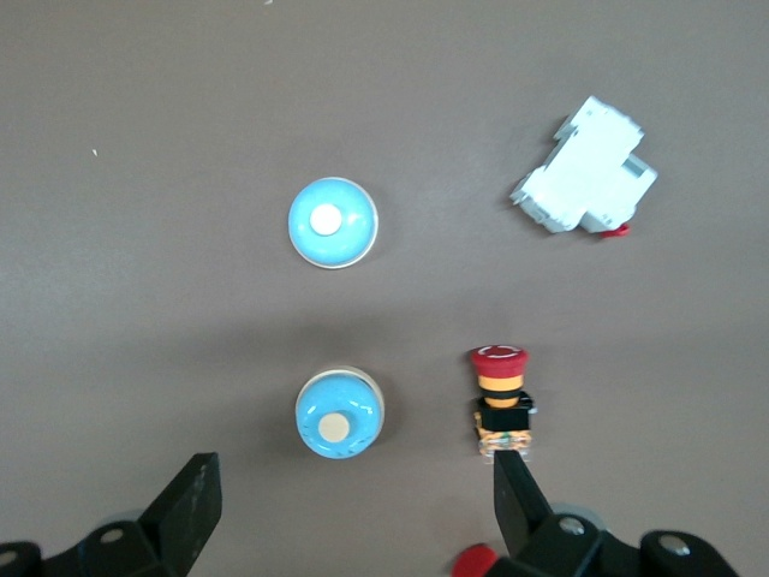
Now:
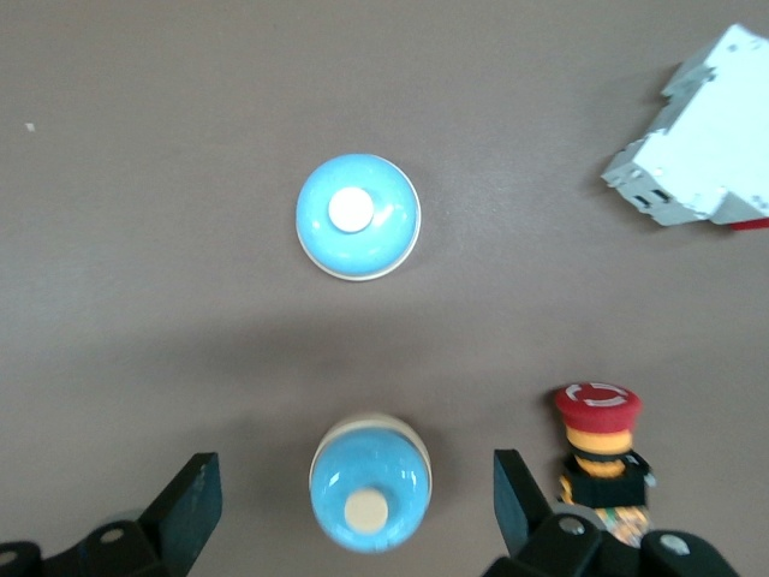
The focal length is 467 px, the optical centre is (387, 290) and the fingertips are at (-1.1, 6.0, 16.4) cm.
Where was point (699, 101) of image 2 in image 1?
[567, 149]
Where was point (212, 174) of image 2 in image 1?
[227, 189]
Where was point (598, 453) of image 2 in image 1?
[498, 392]
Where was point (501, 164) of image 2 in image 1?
[438, 185]
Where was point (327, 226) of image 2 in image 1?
[309, 230]
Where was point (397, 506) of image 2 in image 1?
[356, 425]
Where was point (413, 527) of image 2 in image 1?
[368, 441]
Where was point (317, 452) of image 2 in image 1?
[301, 391]
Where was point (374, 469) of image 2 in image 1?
[340, 401]
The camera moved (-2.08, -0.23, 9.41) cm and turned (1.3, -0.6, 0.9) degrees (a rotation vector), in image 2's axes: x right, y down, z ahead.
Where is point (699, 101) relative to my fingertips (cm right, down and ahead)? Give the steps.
Match in image 1: (567, 149)
Lens distortion: small
With the camera's turn undone = (567, 149) rotated by (-1.3, 0.6, -0.9) degrees = (569, 157)
Shift in x = 569 - 699 = -130 px
Pixels from centre = 569 - 387 = 182 px
Depth = (focal length × move right - pixels from centre × move ahead) / shift = (467 × (-2.08) - 182 × 9.41) / (-130) = (-971.36 - 1712.62) / (-130) = -2683.98 / (-130) = 20.6 cm
Right of the camera ≈ 14.0 cm
Down from the camera ≈ -8.5 cm
Offset = (right, down, depth) - fingertips = (14.0, -8.5, 20.6) - (-1.1, 6.0, 16.4) = (15.1, -14.5, 4.2) cm
Would closing now pinch that exact spot? no
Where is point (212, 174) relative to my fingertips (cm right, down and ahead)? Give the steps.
Match in image 1: (227, 189)
Lens distortion: small
With the camera's turn undone = (227, 189) rotated by (-1.3, 0.6, -0.9) degrees = (232, 203)
Shift in y = 203 - 174 = 29 px
Pixels from centre = 203 - 290 = -87 px
Depth = (focal length × move down - pixels from centre × move ahead) / shift = (467 × (-0.23) - (-87) × 9.41) / 29 = (-107.41 - (-818.67)) / 29 = 711.26 / 29 = 24.5 cm
Right of the camera = (x - centre x) × depth / focal length = (212 - 387) × 24.5 / 467 = -9.2 cm
Down from the camera = (y - centre y) × depth / focal length = (174 - 290) × 24.5 / 467 = -6.1 cm
Offset = (right, down, depth) - fingertips = (-9.2, -6.1, 24.5) - (-1.1, 6.0, 16.4) = (-8.1, -12.1, 8.1) cm
Would closing now pinch that exact spot? no
